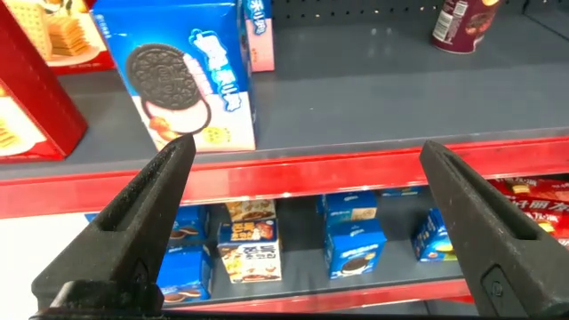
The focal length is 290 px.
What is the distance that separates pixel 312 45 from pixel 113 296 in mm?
424

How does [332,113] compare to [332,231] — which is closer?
[332,113]

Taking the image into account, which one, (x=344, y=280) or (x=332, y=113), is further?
(x=344, y=280)

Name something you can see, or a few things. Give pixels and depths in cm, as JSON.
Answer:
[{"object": "blue cookie box", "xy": [181, 75], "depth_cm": 22.6}]

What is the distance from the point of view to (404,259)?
627 mm

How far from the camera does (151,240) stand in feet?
0.28

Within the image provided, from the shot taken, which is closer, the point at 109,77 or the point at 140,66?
the point at 140,66

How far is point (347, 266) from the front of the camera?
22.19 inches

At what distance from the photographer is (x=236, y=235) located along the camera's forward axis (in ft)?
1.61

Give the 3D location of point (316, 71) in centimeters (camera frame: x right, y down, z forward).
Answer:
(4.1, -12.1, 38.1)

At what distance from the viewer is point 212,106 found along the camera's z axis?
0.813ft

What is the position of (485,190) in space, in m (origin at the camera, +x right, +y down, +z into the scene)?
(0.064, 0.009, 0.092)

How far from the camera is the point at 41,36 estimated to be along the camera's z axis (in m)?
0.35

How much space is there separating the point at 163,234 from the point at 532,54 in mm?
530

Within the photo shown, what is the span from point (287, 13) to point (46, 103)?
361 mm

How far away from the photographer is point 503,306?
7.6 centimetres

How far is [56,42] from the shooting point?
0.36m

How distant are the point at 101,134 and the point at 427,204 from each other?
683 millimetres
